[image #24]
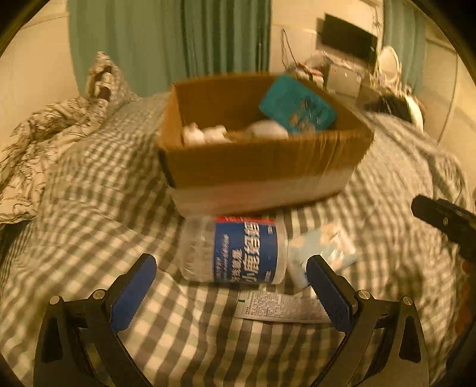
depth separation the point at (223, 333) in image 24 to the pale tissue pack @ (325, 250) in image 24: 32 millimetres
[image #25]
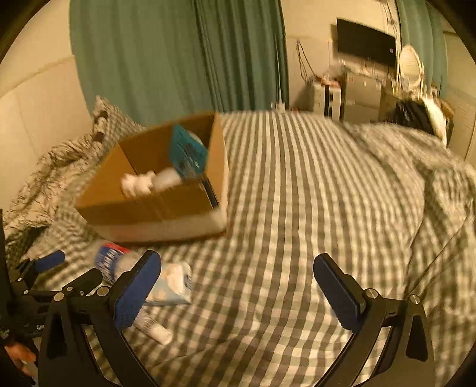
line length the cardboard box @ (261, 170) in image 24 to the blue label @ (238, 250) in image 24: 67 millimetres
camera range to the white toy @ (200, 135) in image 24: 238 millimetres
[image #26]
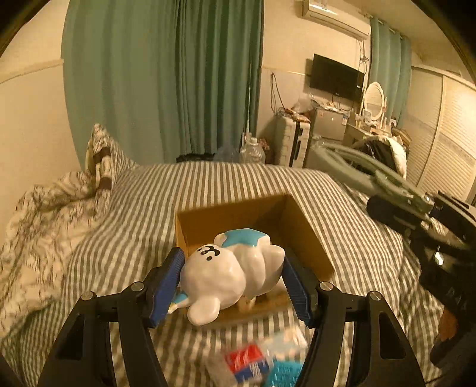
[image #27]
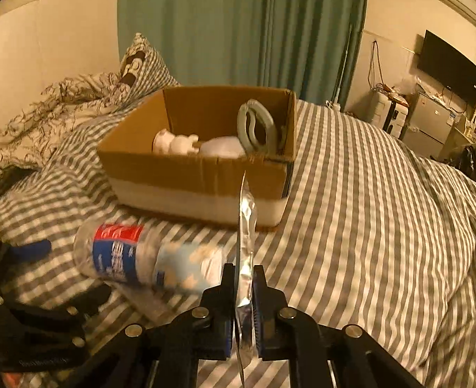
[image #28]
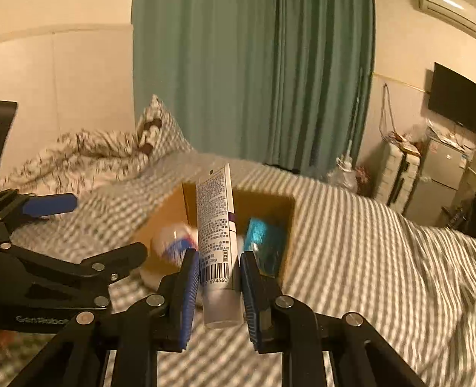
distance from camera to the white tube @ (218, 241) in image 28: 126 millimetres
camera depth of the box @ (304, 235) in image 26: 300 millimetres
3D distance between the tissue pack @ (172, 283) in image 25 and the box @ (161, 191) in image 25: 107 millimetres
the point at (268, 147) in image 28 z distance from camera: 2370 millimetres
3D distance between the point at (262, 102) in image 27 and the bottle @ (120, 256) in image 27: 284 millimetres
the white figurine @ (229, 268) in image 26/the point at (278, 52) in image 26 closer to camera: the white figurine @ (229, 268) in image 26
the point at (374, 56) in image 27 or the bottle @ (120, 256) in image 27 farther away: the point at (374, 56) in image 27
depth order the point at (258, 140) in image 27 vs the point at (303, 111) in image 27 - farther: the point at (303, 111) in image 27
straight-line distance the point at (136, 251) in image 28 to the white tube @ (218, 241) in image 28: 54 millimetres
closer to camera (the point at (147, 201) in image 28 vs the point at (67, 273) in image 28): the point at (67, 273) in image 28
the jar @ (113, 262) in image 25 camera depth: 186 millimetres
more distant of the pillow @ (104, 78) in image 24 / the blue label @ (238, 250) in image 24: the pillow
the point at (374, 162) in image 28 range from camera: 1871 millimetres
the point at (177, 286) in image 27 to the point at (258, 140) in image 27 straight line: 213 millimetres
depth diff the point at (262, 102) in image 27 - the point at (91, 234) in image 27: 137 millimetres
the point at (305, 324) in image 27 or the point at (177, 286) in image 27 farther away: the point at (177, 286) in image 27
